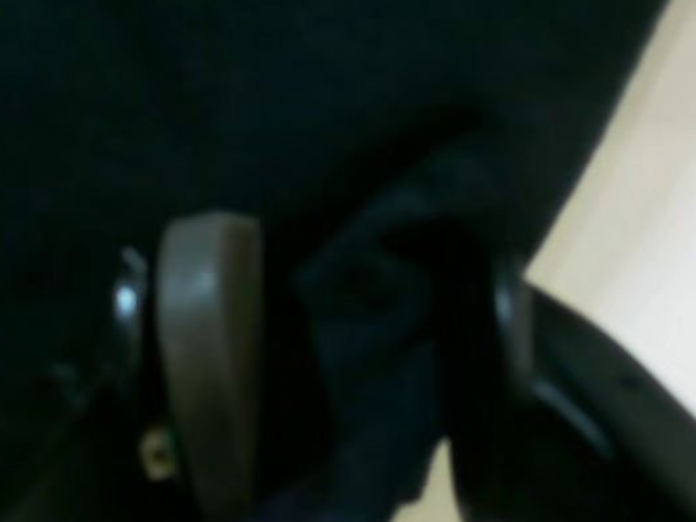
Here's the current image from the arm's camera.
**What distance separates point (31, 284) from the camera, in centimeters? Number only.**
13.8

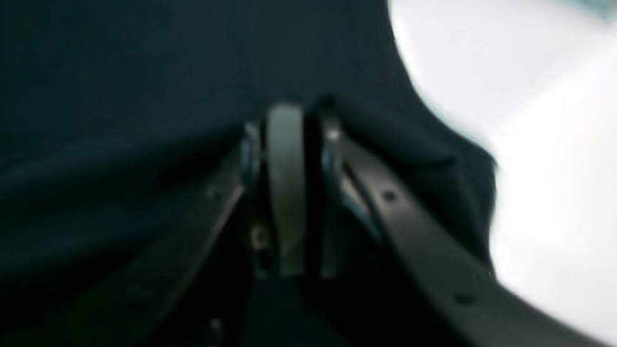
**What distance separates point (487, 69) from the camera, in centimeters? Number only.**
24.7

